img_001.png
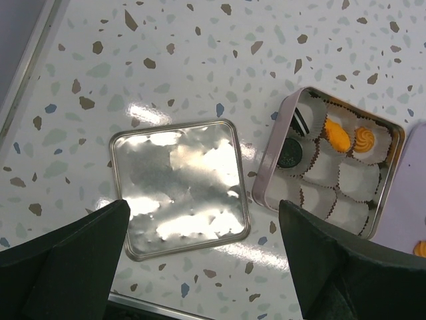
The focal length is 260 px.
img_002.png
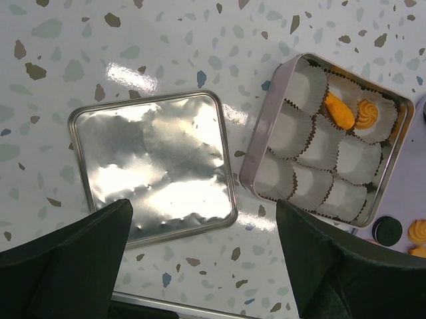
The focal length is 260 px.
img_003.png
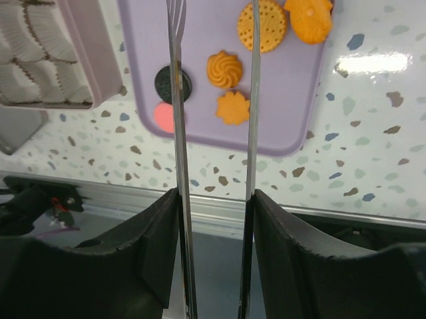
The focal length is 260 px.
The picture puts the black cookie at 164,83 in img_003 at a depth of 0.316 meters.
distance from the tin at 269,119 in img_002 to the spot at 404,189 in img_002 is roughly 0.272 meters
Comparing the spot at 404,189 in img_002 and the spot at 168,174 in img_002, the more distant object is the spot at 404,189 in img_002.
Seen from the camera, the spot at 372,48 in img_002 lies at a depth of 0.372 meters.
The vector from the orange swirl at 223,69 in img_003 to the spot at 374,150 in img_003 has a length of 0.197 meters.
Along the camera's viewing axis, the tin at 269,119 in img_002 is 0.312 meters out.
